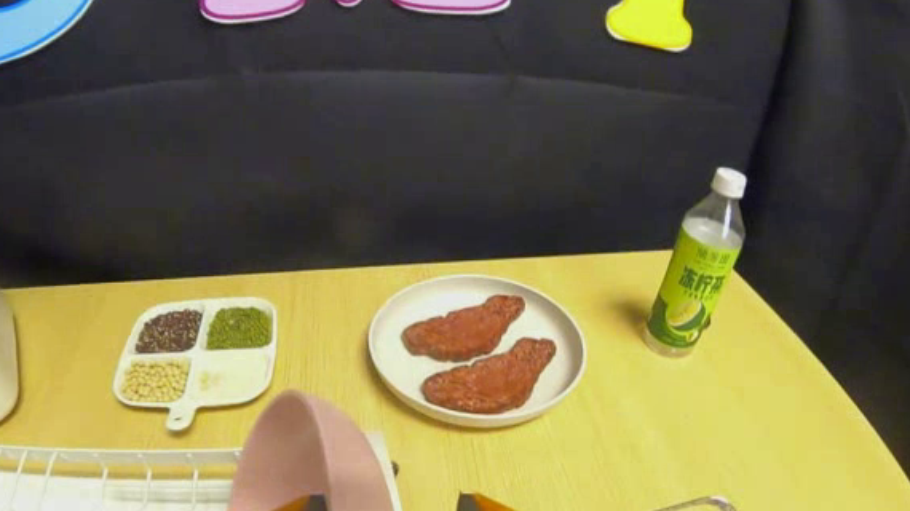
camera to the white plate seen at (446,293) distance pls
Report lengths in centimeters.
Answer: Depth: 53.6 cm.
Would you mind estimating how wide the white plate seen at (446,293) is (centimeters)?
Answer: About 20.0 cm, judging by the image.
